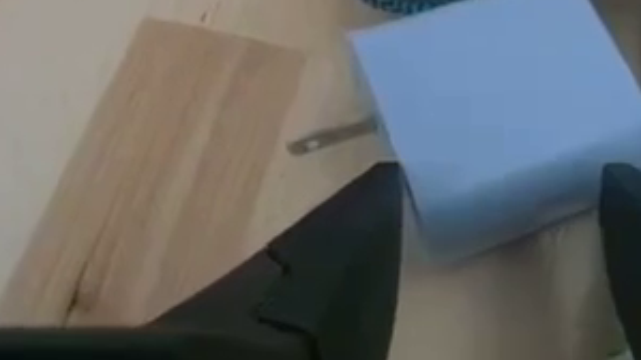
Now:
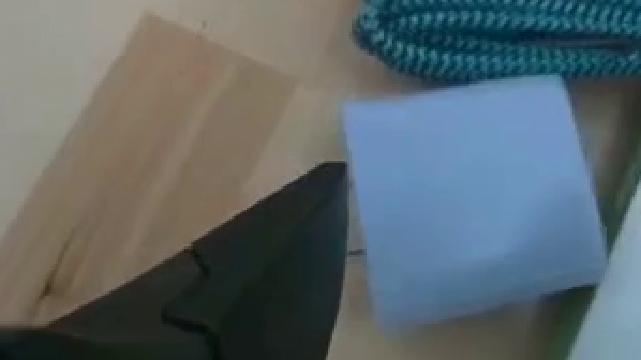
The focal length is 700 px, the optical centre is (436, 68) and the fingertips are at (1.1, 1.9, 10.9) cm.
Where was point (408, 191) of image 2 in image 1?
[438, 106]
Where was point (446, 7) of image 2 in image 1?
out of view
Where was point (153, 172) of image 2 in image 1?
[172, 166]
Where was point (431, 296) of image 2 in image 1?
[484, 203]
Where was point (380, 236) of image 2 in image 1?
[418, 158]
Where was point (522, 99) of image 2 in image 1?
out of view
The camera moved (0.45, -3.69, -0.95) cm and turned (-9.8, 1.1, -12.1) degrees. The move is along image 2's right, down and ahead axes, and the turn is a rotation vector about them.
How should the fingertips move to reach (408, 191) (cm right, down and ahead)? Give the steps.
Match in image 1: (438, 106)
Lens distortion: small
With the camera's turn undone = (438, 106) rotated by (9.8, -1.1, 12.1) degrees = (429, -15)
Parallax in y = -15 − 191 = -206 px
Pixels from centre = -15 − 68 = -83 px
Depth = (focal length × move down − pixels from centre × move ahead) / parallax = (700 × (-3.69) − (-83) × (-0.95)) / (-206) = (-2583 − 78.85) / (-206) = -2661.85 / (-206) = 12.9 cm
Right of the camera = (x − centre x) × depth / focal length = (408 − 436) × 12.9 / 700 = -0.5 cm
Down from the camera = (y − centre y) × depth / focal length = (191 − 68) × 12.9 / 700 = 2.3 cm
From the fingertips = (right, down, depth) − fingertips = (-0.5, 2.3, 12.9) − (1.1, 1.9, 10.9) = (-1.6, 0.4, 2.0) cm
Between the fingers? no
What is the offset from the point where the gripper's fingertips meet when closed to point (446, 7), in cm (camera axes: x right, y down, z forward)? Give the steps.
Match in image 1: out of view, so can't triangulate
Estimated depth ≈ 14.3 cm
Right of the camera = (x − centre x) × depth / focal length = (446 − 436) × 14.3 / 700 = 0.2 cm
Down from the camera = (y − centre y) × depth / focal length = (7 − 68) × 14.3 / 700 = -1.2 cm
From the fingertips = (right, down, depth) − fingertips = (0.2, -1.2, 14.3) − (1.1, 1.9, 10.9) = (-0.9, -3.1, 3.4) cm
Between the fingers? no
